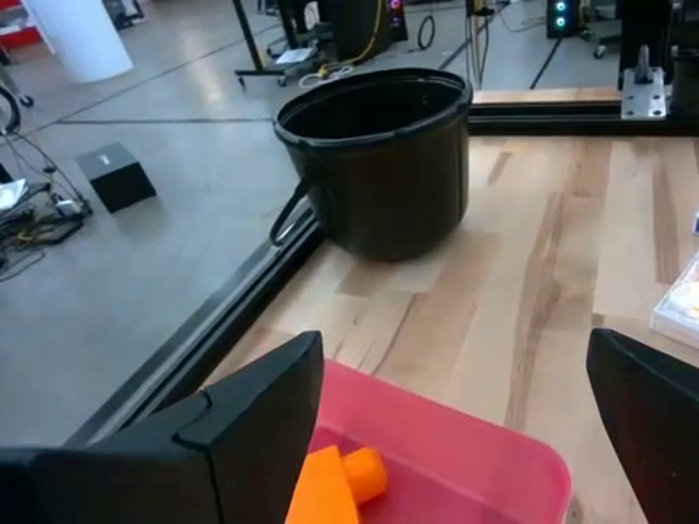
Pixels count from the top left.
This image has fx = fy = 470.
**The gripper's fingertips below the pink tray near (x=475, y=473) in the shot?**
No.

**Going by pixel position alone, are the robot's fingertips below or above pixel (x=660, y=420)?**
Above.

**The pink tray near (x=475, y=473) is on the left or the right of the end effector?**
Right.

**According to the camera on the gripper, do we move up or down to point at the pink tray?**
Down.

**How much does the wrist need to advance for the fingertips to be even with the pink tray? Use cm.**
10.1 centimeters.

